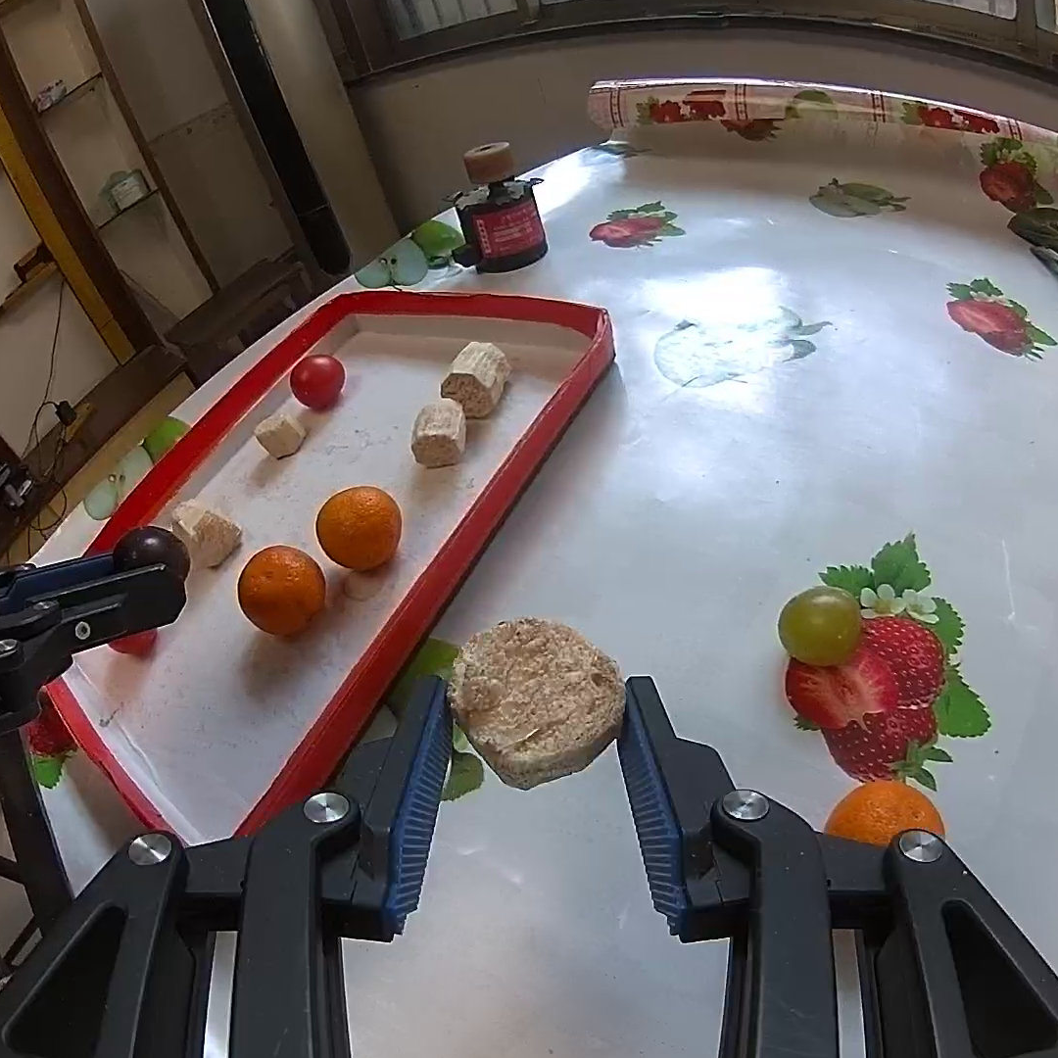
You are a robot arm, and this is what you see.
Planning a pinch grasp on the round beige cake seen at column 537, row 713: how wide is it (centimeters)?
3 cm wide.
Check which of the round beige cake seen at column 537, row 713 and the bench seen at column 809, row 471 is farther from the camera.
the bench
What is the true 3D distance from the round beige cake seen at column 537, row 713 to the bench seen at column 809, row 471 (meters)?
That's roughly 0.18 m.
